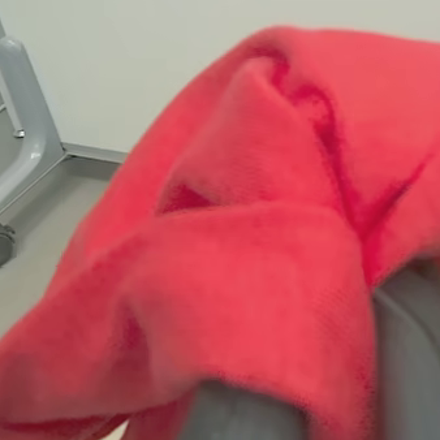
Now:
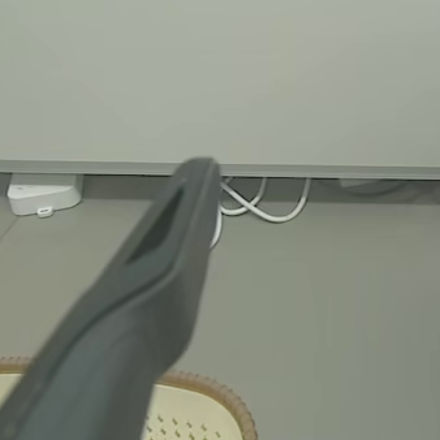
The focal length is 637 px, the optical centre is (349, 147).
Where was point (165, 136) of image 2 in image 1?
hidden
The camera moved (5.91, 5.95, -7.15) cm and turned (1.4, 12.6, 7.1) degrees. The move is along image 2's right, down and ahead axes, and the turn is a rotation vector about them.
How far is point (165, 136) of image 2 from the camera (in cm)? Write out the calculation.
In image 1: hidden, so can't triangulate
Depth by eye ~ 80.7 cm
